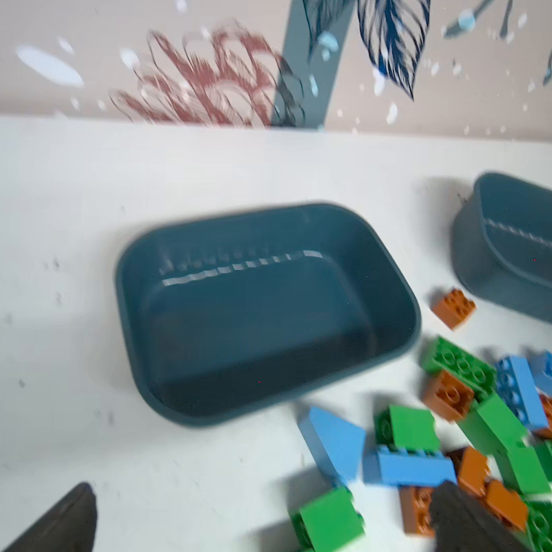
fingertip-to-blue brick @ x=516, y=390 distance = 33.8 cm
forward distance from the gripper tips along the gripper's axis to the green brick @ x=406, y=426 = 15.0 cm
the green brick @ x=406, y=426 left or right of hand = right
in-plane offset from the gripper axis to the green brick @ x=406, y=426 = 12.2 cm to the right / 12.9 cm down
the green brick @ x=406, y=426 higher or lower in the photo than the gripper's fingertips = higher
